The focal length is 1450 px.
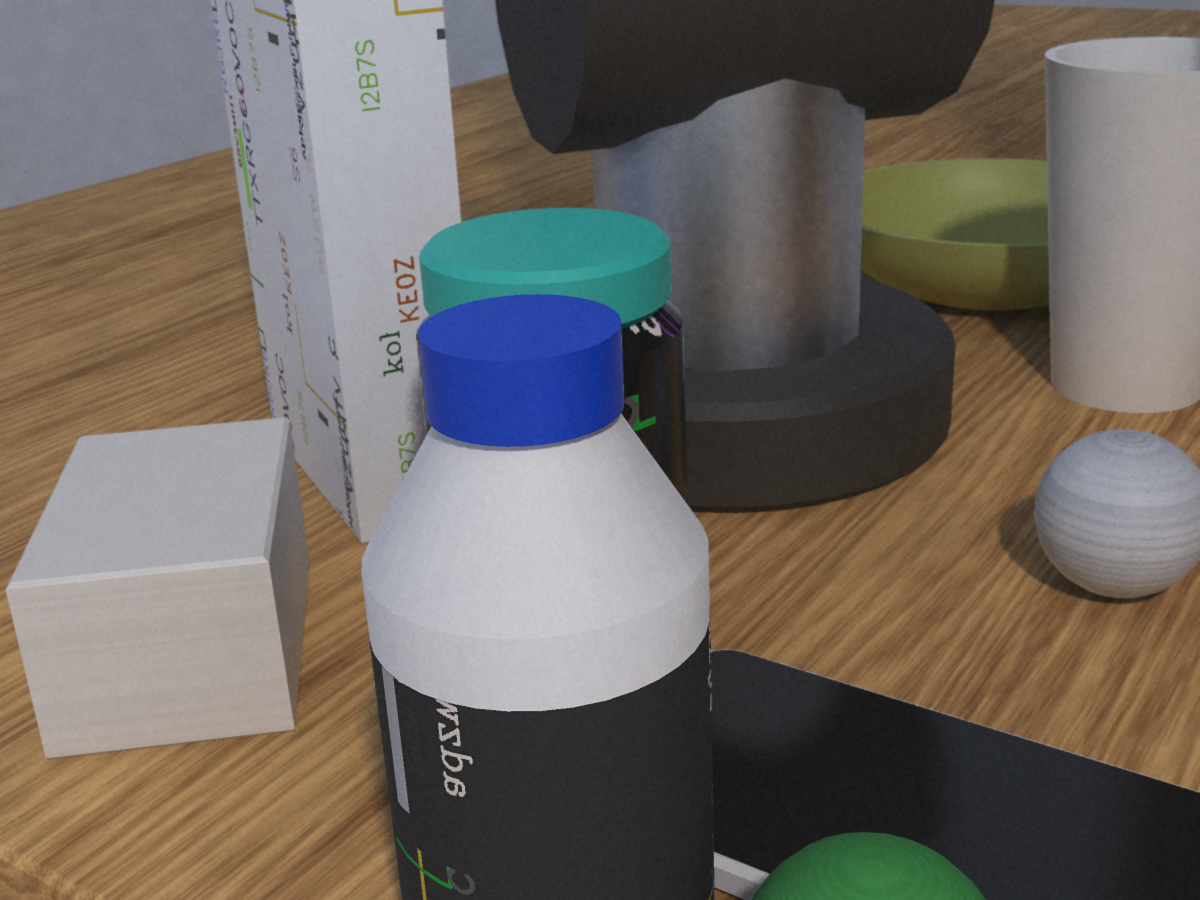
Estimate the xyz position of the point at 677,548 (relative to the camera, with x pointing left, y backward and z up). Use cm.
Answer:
(-1.2, -21.7, -1.5)

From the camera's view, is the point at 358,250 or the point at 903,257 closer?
the point at 358,250

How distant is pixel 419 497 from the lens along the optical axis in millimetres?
215

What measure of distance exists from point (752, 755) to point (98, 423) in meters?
0.306

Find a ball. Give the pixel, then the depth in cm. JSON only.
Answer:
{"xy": [1121, 513], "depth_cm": 34.9}

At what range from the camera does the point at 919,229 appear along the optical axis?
25.63 inches

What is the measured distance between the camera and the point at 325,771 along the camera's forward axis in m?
0.319

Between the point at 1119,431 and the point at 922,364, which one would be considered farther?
the point at 922,364

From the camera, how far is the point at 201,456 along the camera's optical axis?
0.367 metres

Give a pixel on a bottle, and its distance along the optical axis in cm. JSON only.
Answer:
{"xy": [540, 626], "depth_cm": 20.4}

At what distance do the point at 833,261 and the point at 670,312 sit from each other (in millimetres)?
128

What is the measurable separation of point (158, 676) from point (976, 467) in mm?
253

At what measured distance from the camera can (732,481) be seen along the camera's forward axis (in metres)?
0.418

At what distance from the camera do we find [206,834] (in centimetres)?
30.1

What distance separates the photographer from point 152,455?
369mm

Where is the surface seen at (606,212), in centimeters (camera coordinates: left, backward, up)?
(-0.2, -33.5, 5.5)

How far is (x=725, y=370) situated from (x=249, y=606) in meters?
0.175

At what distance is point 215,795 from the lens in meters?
0.313

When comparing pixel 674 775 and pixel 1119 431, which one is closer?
pixel 674 775
